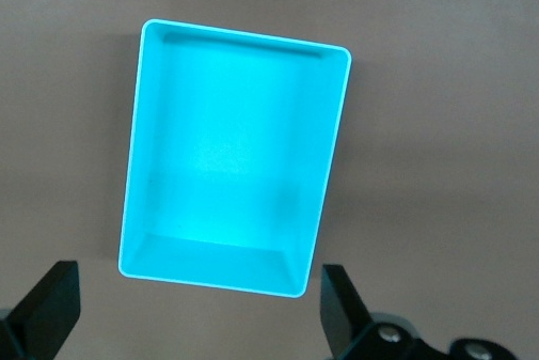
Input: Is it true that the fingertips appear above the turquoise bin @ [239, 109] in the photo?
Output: No
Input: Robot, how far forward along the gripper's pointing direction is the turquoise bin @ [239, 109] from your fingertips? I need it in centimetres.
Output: Approx. 41.4 cm
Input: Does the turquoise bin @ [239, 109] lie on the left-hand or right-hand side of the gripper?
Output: Right
